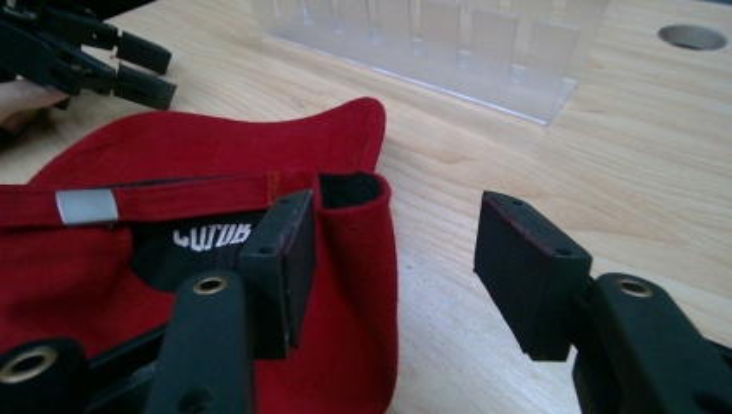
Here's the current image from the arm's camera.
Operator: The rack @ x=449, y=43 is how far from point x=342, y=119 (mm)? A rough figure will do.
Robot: Approx. 99 millimetres
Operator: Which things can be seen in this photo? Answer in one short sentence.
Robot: There is a red cap, a clear plastic slotted stand, black gripper jaws in front, and another black gripper at the upper left.
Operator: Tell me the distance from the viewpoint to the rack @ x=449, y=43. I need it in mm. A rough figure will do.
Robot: Approx. 263 millimetres
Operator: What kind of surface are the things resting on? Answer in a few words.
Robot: A light wooden tabletop
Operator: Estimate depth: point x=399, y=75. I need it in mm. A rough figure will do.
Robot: Approx. 310 millimetres
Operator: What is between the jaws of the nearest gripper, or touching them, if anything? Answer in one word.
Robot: Cap
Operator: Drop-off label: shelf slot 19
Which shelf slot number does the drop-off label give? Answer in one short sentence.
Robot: The label gives shelf slot 19.
